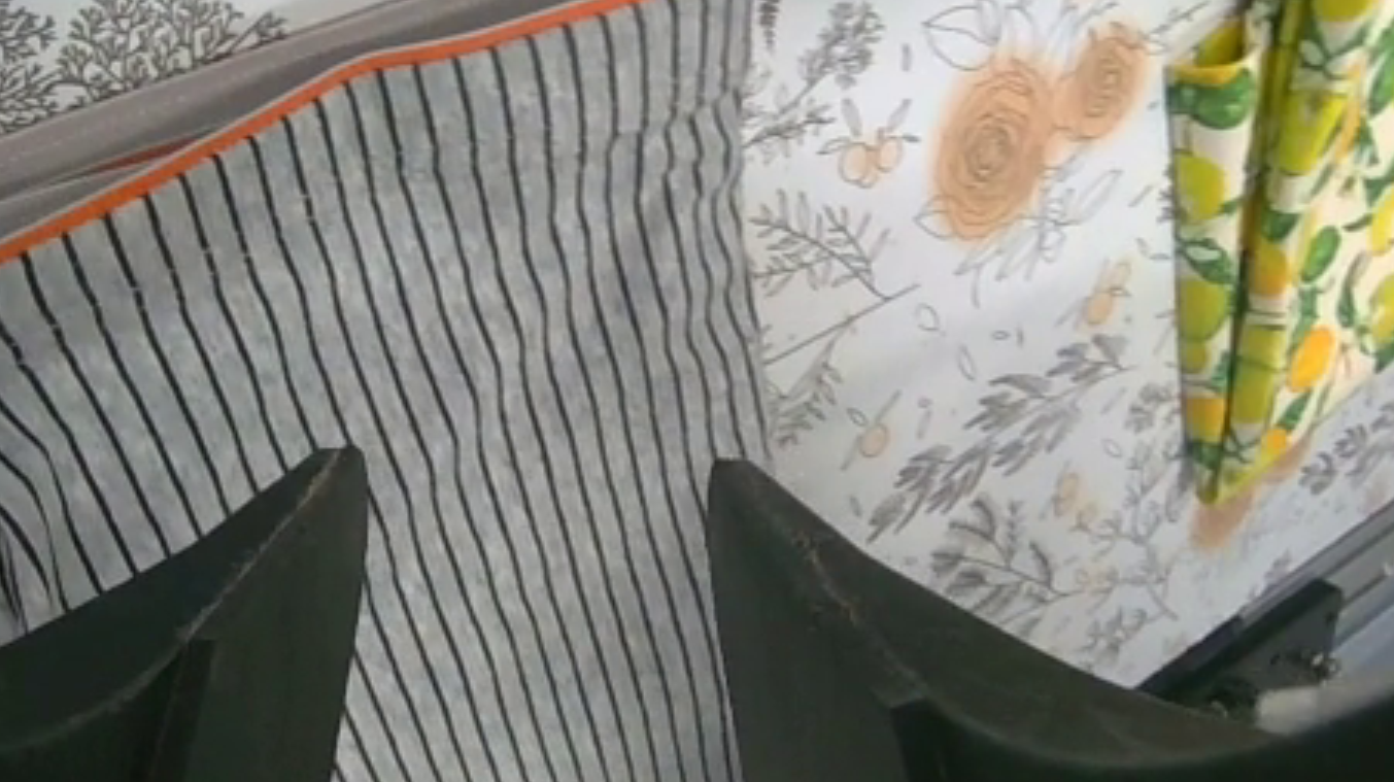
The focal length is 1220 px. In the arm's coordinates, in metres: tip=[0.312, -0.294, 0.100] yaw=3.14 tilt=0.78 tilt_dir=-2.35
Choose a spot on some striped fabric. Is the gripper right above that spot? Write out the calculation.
Striped fabric: pixel (468, 270)
Going straight down, the gripper lands at: (307, 330)
Gap right in the image: about 0.030 m
Gap up in the image: about 0.005 m
Image right, in the arm's axes = (cos(yaw), sin(yaw)) = (cos(3.14), sin(3.14)) = (-1.000, 0.002)
Image up, in the arm's axes = (-sin(yaw), cos(yaw)) = (-0.002, -1.000)
Move = gap right * image right + gap up * image up = 0.030 * (-1.000, 0.002) + 0.005 * (-0.002, -1.000) = (-0.030, -0.005) m
Target = tip + move = (0.312, -0.294) + (-0.030, -0.005) = (0.282, -0.299) m
Distance to move = sqrt((-0.030)^2 + (-0.005)^2) = 0.030 m
Lined up (within 0.02 m)? 0.030 >= 0.02, so no
